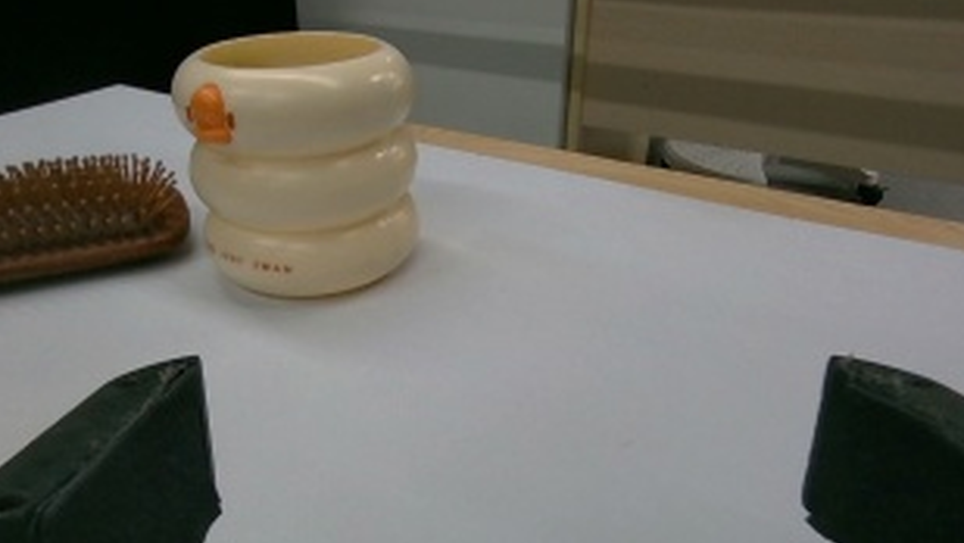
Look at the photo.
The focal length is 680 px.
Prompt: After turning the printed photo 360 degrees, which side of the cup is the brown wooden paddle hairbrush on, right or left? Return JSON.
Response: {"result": "left"}

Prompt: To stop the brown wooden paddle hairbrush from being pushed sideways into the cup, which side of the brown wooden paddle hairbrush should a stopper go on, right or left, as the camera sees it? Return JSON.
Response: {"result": "right"}

